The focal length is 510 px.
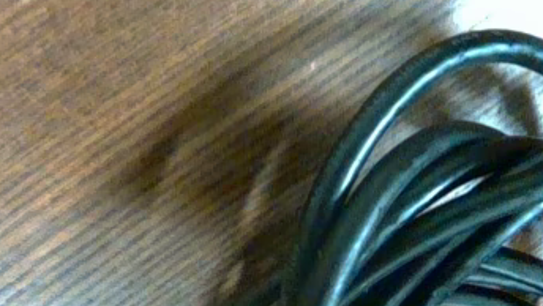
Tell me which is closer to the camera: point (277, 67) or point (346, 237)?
point (346, 237)

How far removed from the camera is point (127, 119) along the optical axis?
96 millimetres

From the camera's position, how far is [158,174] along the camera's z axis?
99 mm

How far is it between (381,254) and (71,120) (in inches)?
2.33

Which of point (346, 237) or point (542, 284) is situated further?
point (542, 284)

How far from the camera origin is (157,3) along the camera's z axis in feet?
0.30

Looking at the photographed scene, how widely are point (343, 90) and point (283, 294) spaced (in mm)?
43

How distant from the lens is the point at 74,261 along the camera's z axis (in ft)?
0.33

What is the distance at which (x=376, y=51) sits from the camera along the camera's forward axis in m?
0.10

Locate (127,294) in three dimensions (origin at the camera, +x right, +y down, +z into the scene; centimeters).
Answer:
(-2.9, 2.9, 10.3)

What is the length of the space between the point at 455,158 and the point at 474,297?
0.122 feet

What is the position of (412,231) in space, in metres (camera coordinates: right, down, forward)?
(0.024, 0.013, 0.084)

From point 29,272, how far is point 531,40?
10.3 centimetres

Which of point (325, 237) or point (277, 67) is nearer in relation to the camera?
point (325, 237)

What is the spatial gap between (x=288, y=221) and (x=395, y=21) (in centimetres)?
4.5

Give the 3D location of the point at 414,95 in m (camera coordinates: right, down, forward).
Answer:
(0.024, -0.009, 0.084)

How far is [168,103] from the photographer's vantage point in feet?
0.32

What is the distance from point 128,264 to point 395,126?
61 millimetres

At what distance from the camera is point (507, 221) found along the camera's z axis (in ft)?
0.29

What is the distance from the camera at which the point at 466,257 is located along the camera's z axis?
88 mm

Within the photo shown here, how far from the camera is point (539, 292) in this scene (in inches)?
3.89
